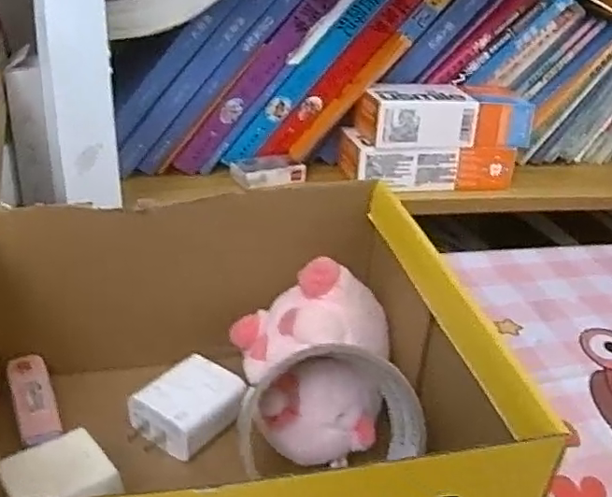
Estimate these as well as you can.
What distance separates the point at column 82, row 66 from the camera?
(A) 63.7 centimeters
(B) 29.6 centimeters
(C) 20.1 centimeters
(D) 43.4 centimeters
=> D
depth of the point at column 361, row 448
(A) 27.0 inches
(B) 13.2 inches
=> B
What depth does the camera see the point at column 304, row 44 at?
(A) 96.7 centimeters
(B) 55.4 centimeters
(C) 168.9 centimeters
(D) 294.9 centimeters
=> B
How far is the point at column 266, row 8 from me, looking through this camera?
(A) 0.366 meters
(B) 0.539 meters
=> B
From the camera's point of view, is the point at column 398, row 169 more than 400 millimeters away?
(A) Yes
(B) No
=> A
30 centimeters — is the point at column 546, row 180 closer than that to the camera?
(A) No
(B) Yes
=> A
